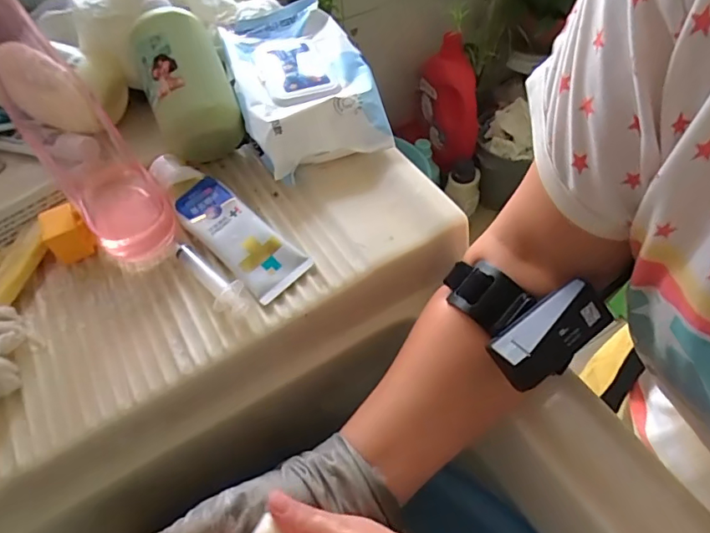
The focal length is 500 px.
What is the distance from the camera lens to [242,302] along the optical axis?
0.352 metres

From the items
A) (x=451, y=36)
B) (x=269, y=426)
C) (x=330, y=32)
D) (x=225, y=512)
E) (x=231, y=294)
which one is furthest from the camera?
(x=451, y=36)

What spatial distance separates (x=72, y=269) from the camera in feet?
1.300

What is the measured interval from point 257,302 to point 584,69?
0.808 ft

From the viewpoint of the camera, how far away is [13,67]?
388mm

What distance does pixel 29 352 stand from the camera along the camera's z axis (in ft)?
1.158

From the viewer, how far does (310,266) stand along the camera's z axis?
14.58 inches

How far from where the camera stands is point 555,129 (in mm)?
266

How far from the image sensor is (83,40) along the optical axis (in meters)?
0.450

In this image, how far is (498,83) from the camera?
65.66 inches

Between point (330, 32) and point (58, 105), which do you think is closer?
point (58, 105)

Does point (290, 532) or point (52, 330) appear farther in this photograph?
point (52, 330)

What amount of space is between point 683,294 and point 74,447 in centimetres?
36.0

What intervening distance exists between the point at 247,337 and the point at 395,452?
12.4 cm

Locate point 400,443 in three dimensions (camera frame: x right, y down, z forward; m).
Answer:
(0.029, 0.110, 0.314)

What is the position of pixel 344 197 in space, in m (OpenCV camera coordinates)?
(-0.008, -0.057, 0.409)

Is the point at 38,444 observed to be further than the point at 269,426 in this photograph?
No

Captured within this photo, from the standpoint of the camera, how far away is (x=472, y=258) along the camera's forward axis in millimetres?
343

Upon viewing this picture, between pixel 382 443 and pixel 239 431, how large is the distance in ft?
0.414

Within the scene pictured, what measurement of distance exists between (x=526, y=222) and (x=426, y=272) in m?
0.109

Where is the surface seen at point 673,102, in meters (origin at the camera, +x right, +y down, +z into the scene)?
(0.137, -0.071, 0.211)

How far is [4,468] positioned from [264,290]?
7.38 inches

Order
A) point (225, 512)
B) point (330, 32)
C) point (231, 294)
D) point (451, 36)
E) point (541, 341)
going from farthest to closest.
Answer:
point (451, 36), point (330, 32), point (231, 294), point (225, 512), point (541, 341)
